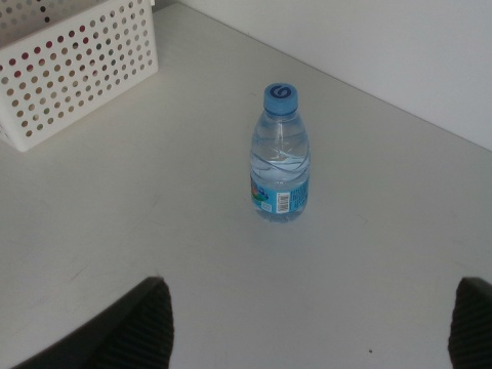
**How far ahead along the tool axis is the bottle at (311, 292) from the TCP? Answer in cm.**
30.9

